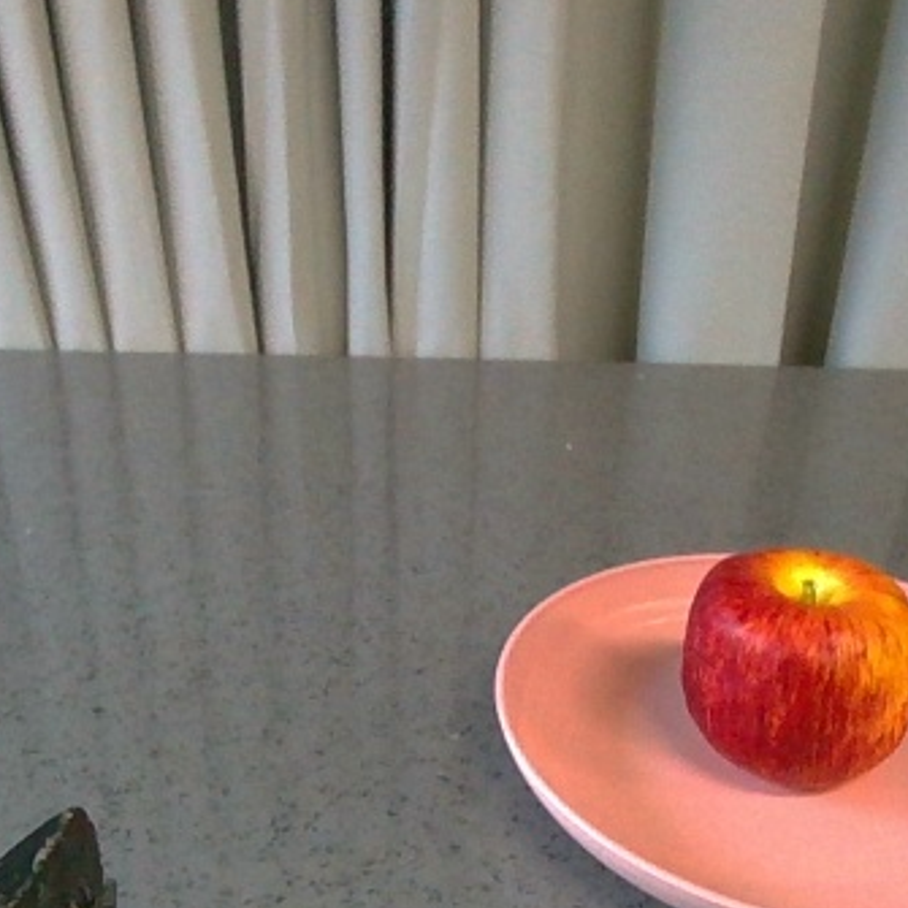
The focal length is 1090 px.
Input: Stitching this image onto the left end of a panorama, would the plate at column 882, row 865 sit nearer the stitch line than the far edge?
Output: yes
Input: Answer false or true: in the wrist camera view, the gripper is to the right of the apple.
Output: false
